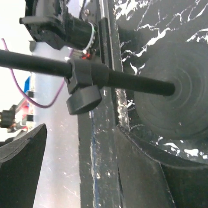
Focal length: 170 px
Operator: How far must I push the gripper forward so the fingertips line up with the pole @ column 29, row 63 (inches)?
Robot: 0.5 inches
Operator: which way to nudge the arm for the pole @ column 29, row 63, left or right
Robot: left
